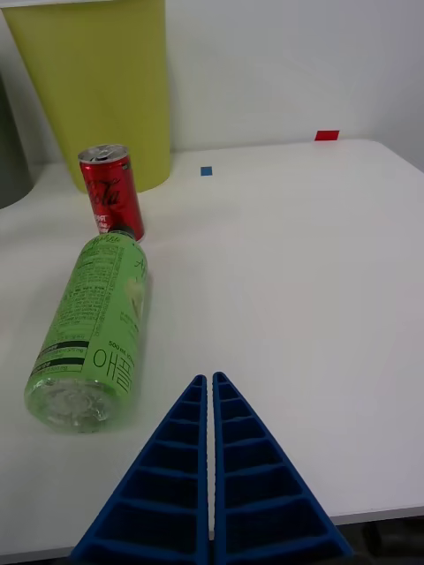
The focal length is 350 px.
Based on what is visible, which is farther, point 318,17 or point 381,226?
point 318,17

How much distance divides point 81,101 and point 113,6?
0.352ft

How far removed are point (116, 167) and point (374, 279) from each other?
280 mm

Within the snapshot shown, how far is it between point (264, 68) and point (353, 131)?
21.1 cm

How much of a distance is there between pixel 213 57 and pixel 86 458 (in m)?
0.598

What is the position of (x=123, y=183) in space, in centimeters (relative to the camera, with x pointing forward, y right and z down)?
(36.0, -9.1, -10.4)

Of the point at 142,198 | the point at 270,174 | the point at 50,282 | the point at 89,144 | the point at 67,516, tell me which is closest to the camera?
the point at 67,516

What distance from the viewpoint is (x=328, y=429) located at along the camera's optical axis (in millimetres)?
227

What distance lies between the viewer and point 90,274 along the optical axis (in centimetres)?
26.4

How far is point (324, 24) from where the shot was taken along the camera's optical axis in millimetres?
543

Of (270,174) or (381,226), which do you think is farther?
(270,174)

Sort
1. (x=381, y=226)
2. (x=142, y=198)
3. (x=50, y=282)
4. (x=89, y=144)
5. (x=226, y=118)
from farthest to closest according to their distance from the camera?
(x=226, y=118) > (x=142, y=198) > (x=89, y=144) > (x=381, y=226) > (x=50, y=282)

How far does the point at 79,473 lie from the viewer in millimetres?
213

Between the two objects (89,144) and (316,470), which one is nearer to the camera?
(316,470)

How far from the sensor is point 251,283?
346 millimetres

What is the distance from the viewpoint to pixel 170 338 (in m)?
0.295

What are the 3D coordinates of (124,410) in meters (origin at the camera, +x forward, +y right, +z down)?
(0.217, -0.055, 0.080)

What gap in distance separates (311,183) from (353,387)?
35.5 cm

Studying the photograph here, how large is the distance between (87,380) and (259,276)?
207 mm

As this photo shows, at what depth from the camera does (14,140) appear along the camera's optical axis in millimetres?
505

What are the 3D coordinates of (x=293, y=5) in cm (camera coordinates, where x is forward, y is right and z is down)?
(52.6, 12.7, -42.6)

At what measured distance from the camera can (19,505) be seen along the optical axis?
0.657 ft

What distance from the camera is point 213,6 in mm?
520
